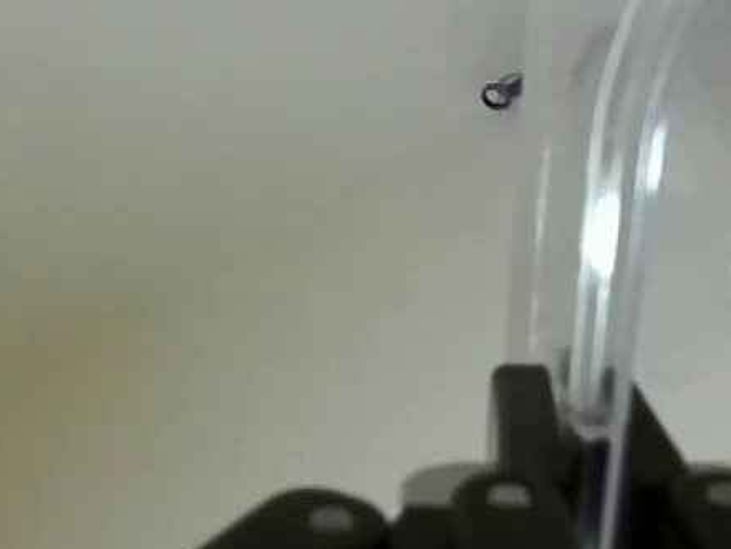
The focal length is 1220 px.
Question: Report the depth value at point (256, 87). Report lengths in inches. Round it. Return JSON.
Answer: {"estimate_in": 57}

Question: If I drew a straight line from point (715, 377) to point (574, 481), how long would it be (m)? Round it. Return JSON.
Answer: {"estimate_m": 0.99}

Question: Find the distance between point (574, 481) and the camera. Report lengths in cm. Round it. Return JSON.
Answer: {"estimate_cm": 16}

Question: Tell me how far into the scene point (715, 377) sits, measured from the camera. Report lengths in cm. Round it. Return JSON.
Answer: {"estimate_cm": 110}

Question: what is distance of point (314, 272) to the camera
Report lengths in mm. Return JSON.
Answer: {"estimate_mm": 1521}

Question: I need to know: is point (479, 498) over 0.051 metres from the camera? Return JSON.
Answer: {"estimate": true}

